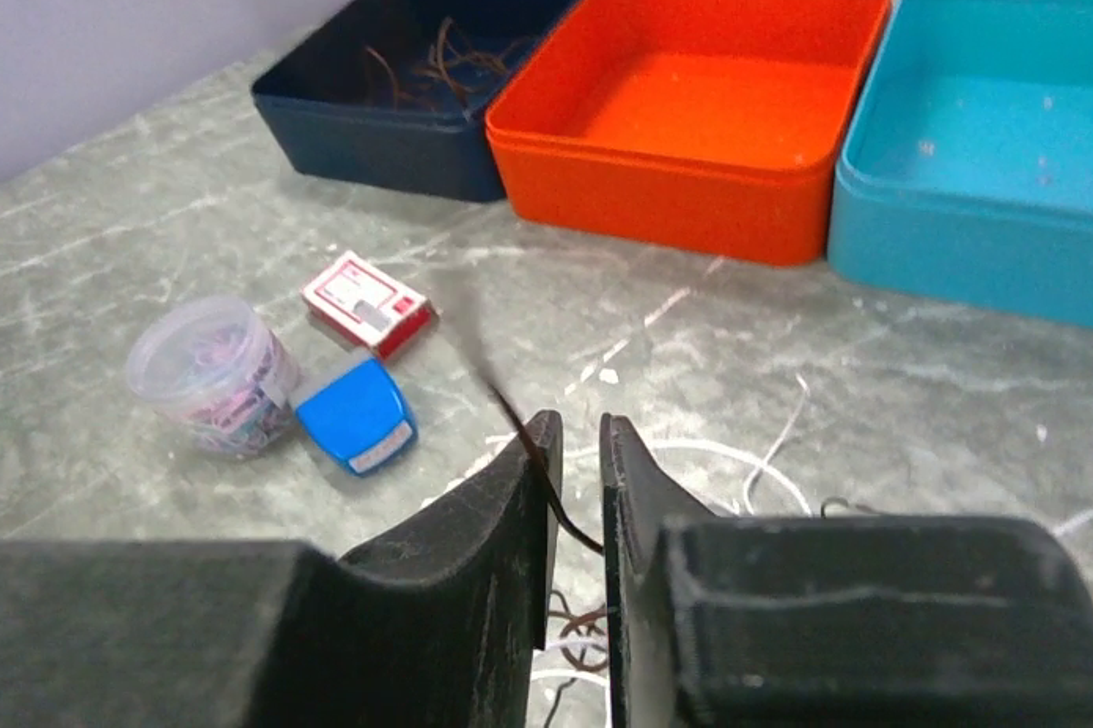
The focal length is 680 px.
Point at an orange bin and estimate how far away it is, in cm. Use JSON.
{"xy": [670, 113], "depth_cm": 43.8}
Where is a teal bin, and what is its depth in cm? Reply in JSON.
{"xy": [1051, 165], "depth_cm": 35.2}
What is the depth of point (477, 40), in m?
0.541
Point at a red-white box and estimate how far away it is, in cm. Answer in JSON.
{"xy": [375, 310], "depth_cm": 34.8}
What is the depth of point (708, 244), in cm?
35.0
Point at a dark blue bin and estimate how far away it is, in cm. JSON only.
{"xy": [360, 134], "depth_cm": 40.6}
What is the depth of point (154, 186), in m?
0.493
